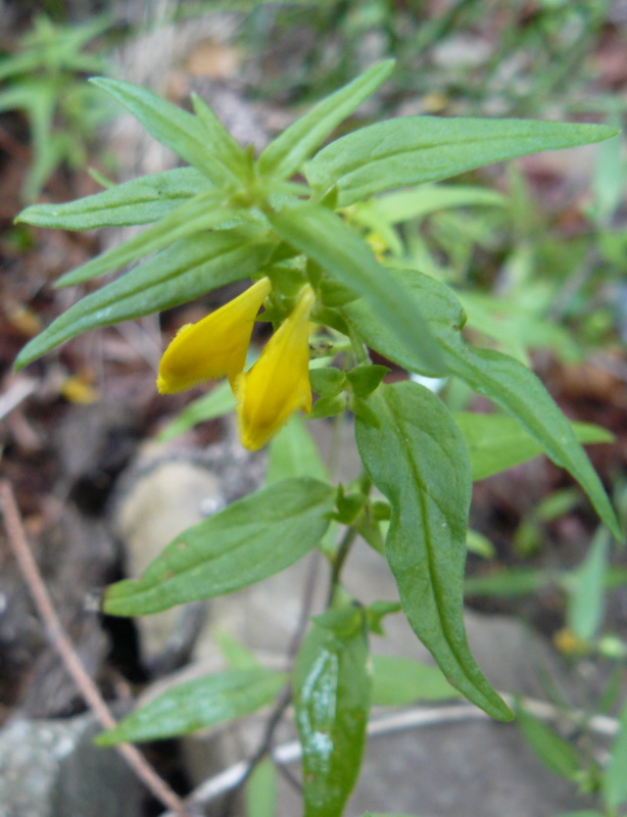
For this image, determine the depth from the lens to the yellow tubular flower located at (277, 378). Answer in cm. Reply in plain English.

The yellow tubular flower located at (277, 378) appears at a camera distance of 9 cm.

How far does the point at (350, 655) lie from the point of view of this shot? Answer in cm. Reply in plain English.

The distance between the lens and the point at (350, 655) is 12 cm.

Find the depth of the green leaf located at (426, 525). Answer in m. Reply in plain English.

Measured from the camera, the green leaf located at (426, 525) is 0.10 m away.

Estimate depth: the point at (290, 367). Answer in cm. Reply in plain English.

In camera coordinates, the point at (290, 367) has a depth of 9 cm.

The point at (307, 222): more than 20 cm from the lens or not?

Nope.

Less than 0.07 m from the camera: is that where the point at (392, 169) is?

Nope.

